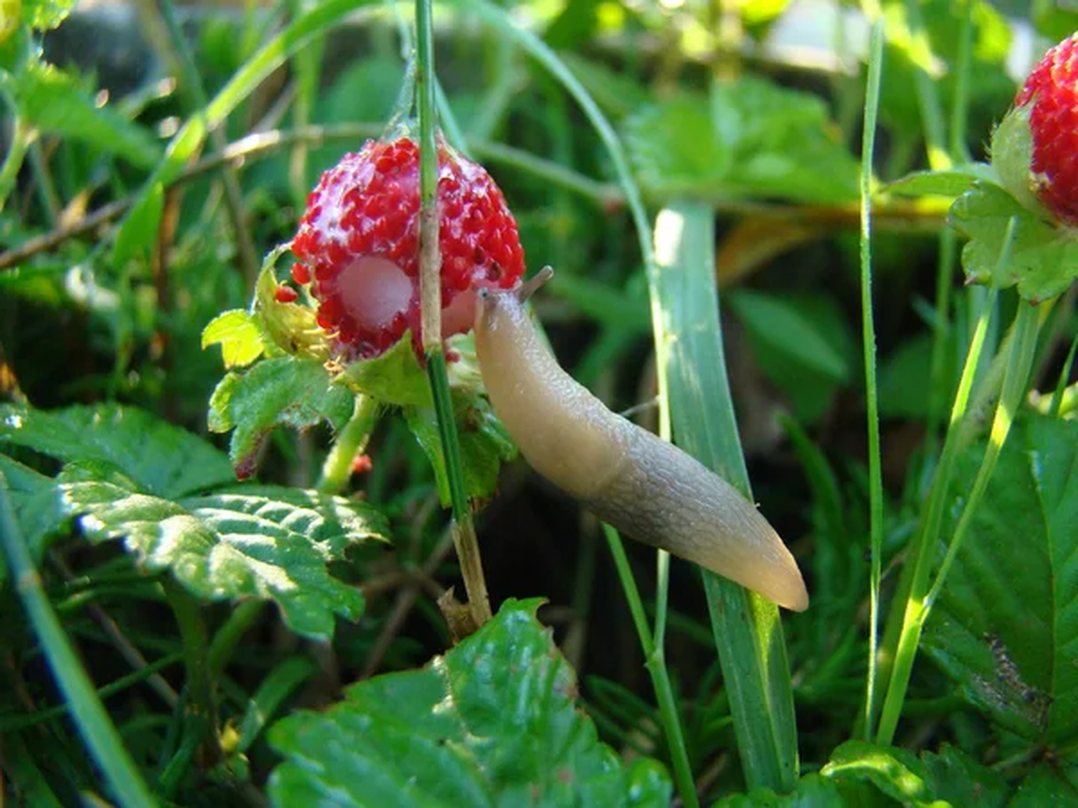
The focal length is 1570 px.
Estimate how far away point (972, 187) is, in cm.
9.7
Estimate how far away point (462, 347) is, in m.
0.10
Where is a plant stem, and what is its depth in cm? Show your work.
Position in the image: (872, 352)
Opposite edges: (866, 729), (872, 29)
Apparent size = sqrt((872 - 866)^2 + (729 - 29)^2) = 700 px
Real size: about 4.2 cm
Depth = focal length * real size / apparent size = 1570 * 4.2 / 700 = 9.4 cm
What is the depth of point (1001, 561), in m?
0.10
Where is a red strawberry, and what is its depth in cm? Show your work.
Position in the image: (387, 245)
Opposite edges: (297, 282), (507, 207)
Apparent size = sqrt((507 - 297)^2 + (282 - 207)^2) = 223 px
Real size: about 1.3 cm
Depth = focal length * real size / apparent size = 1570 * 1.3 / 223 = 9.2 cm
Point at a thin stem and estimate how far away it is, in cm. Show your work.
Position in the image: (931, 528)
Opposite edges: (881, 740), (1014, 219)
Apparent size = sqrt((1014 - 881)^2 + (740 - 219)^2) = 538 px
Real size: about 3.1 cm
Depth = focal length * real size / apparent size = 1570 * 3.1 / 538 = 9.0 cm
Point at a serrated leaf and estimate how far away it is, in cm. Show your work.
Position in the image: (234, 543)
Opposite edges: (65, 500), (360, 593)
Apparent size = sqrt((360 - 65)^2 + (593 - 500)^2) = 309 px
Real size: about 1.7 cm
Depth = focal length * real size / apparent size = 1570 * 1.7 / 309 = 8.6 cm
